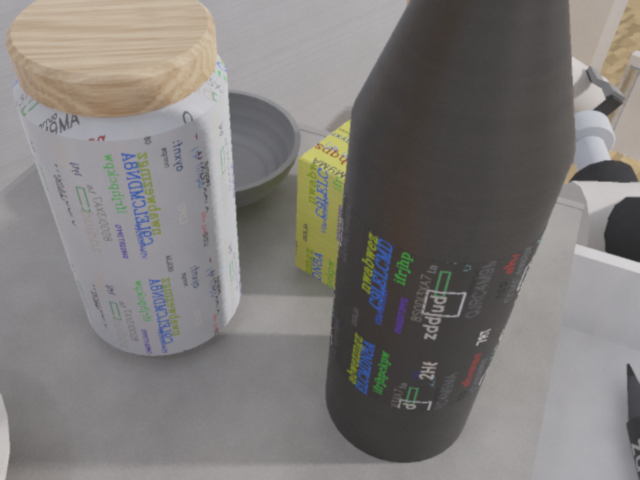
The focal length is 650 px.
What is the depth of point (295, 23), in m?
0.873
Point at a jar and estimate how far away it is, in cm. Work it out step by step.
Position in the image: (134, 162)
Edges: (42, 181), (232, 169)
Span in pixels = √((232 - 42)² + (181 - 169)²) = 190 px
Real span ≈ 6.5 cm
Depth = focal length · real span / span in pixels = 650 · 6.5 / 190 = 22.2 cm
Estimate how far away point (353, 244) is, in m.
0.190
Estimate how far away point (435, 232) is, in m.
0.165
